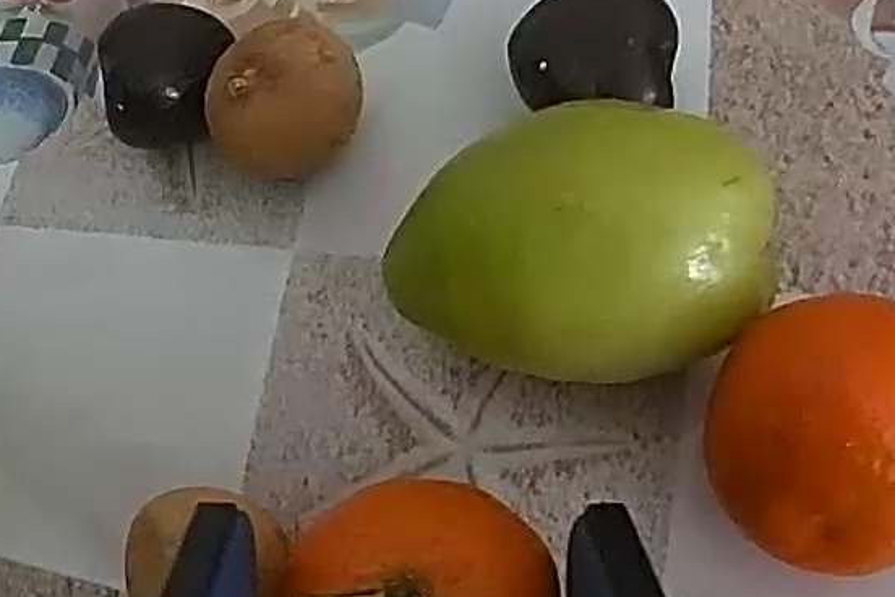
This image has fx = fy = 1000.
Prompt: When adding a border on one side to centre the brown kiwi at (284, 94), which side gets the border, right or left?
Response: left

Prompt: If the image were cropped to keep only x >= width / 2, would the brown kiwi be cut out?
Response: yes

